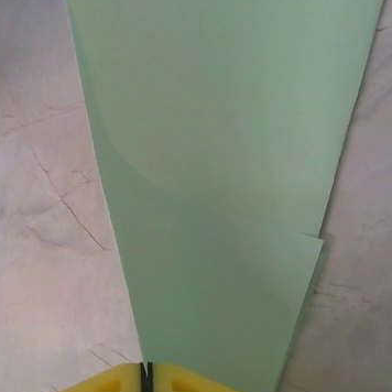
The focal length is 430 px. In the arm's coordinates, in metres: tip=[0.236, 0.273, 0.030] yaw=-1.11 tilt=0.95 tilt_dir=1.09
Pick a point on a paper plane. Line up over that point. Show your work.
Paper plane: at (223, 181)
Where the gripper would land: (199, 381)
Gap right in the image ≈ 0.010 m
Gap up in the image ≈ 0.051 m
Image right, in the arm's axes = (cos(yaw), sin(yaw)) = (cos(-1.11), sin(-1.11)) = (0.445, -0.896)
Image up, in the arm's axes = (-sin(yaw), cos(yaw)) = (0.896, 0.445)
Move = gap right * image right + gap up * image up = 0.010 * (0.445, -0.896) + 0.051 * (0.896, 0.445) = (0.050, 0.014) m
Goal = tip + move = (0.236, 0.273) + (0.050, 0.014) = (0.286, 0.287) m
Distance to move = sqrt(0.050^2 + 0.014^2) = 0.052 m
Lined up already (within 0.02 m)? 0.052 >= 0.02, so no
